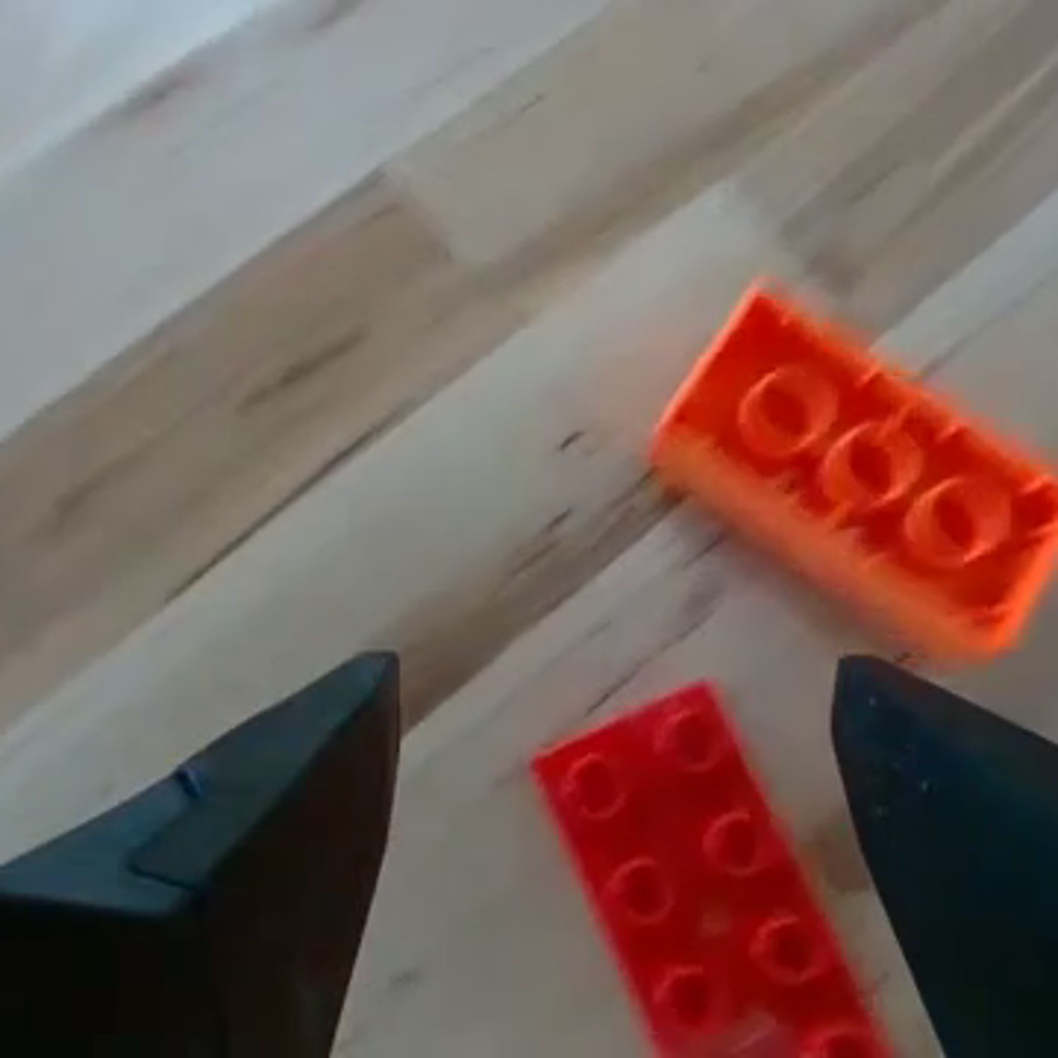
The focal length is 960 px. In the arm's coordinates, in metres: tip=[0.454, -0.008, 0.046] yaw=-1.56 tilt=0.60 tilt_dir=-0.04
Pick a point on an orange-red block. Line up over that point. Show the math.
Orange-red block: pixel (915, 515)
Going straight down, the gripper lands at: (606, 721)
Error right in the image: about 0.049 m
Error up in the image: about 0.031 m
Image right, in the arm's axes = (cos(yaw), sin(yaw)) = (cos(-1.56), sin(-1.56)) = (0.011, -1.000)
Image up, in the arm's axes = (-sin(yaw), cos(yaw)) = (1.000, 0.011)
Move = error right * image right + error up * image up = 0.049 * (0.011, -1.000) + 0.031 * (1.000, 0.011) = (0.032, -0.049) m
Goal = tip + move = (0.454, -0.008) + (0.032, -0.049) = (0.486, -0.057) m
Distance to move = sqrt(0.032^2 + (-0.049)^2) = 0.059 m
Lined up before the move (within 0.02 m)? 0.059 >= 0.02, so no
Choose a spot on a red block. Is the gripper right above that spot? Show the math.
Red block: pixel (721, 936)
Going straight down, the gripper lands at: (606, 721)
Error right in the image: about 0.016 m
Error up in the image: about -0.031 m
Image right, in the arm's axes = (cos(yaw), sin(yaw)) = (cos(-1.56), sin(-1.56)) = (0.011, -1.000)
Image up, in the arm's axes = (-sin(yaw), cos(yaw)) = (1.000, 0.011)
Move = error right * image right + error up * image up = 0.016 * (0.011, -1.000) + (-0.031) * (1.000, 0.011) = (-0.031, -0.016) m
Goal = tip + move = (0.454, -0.008) + (-0.031, -0.016) = (0.423, -0.024) m
Distance to move = sqrt((-0.031)^2 + (-0.016)^2) = 0.035 m
Lined up (within 0.02 m)? 0.035 >= 0.02, so no
